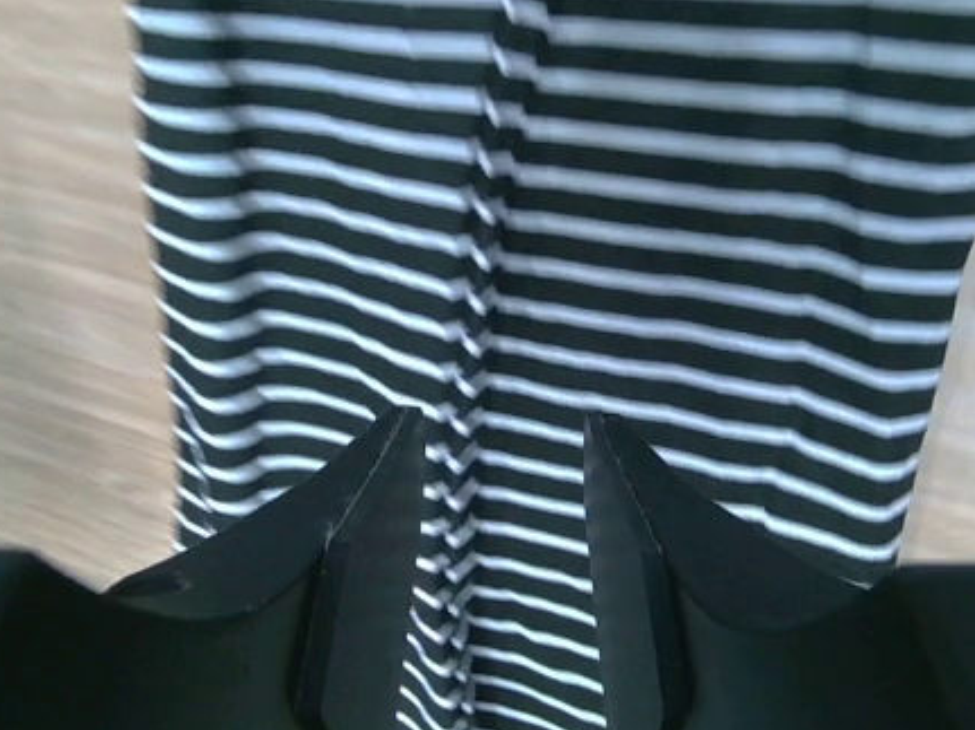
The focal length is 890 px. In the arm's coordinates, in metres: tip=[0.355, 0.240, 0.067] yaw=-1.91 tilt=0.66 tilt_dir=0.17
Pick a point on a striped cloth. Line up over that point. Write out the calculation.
Striped cloth: at (564, 98)
Going straight down, the gripper lands at: (574, 348)
Error right in the picture ≈ -0.002 m
Error up in the picture ≈ 0.052 m
Picture right, in the arm's axes = (cos(yaw), sin(yaw)) = (cos(-1.91), sin(-1.91)) = (-0.333, -0.943)
Picture up, in the arm's axes = (-sin(yaw), cos(yaw)) = (0.943, -0.333)
Move = error right × picture right + error up × picture up = -0.002 × (-0.333, -0.943) + 0.052 × (0.943, -0.333) = (0.050, -0.015) m
Target = tip + move = (0.355, 0.240) + (0.050, -0.015) = (0.405, 0.225) m
Length of the move = √(0.050² + (-0.015)²) = 0.052 m
Lined up before the move (within 0.02 m)? 0.052 ≥ 0.02, so no
